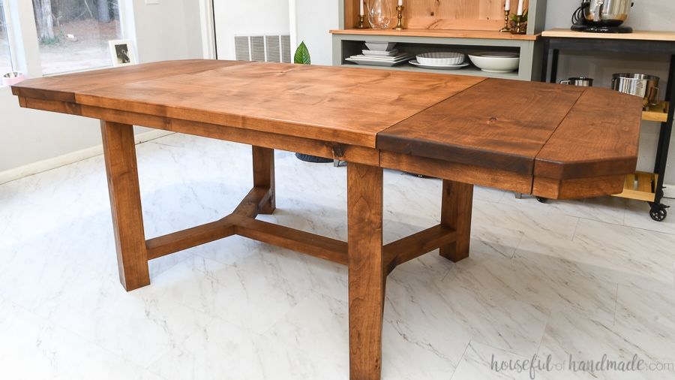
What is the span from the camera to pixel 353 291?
1662 millimetres

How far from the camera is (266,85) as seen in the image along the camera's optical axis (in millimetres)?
2039

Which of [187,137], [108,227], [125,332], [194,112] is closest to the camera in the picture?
[194,112]

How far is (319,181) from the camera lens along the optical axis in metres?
3.53

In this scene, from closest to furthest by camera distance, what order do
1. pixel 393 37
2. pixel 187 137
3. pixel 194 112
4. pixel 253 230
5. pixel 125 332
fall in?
pixel 194 112
pixel 125 332
pixel 253 230
pixel 393 37
pixel 187 137

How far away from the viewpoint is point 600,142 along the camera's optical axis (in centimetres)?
127

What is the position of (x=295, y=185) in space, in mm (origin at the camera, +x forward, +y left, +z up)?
(3449, 259, 26)

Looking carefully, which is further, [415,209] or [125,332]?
[415,209]

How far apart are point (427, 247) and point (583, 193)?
3.47 ft

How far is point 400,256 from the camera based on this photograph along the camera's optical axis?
2078 mm

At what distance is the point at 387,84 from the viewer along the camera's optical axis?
204 cm

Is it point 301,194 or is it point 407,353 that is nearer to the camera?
point 407,353

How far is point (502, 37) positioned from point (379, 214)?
195 cm

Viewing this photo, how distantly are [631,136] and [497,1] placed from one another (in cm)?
238

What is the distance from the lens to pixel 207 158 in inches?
159

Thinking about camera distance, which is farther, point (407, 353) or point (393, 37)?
point (393, 37)

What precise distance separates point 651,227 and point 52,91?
2784mm

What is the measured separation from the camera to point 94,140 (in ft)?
13.5

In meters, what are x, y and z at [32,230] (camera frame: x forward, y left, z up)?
(2.83, 1.55, -0.21)

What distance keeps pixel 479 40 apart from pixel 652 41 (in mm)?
872

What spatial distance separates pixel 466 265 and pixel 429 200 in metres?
0.82

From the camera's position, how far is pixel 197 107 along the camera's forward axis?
5.51 feet

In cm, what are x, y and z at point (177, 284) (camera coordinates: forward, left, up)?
(230, 66, -39)
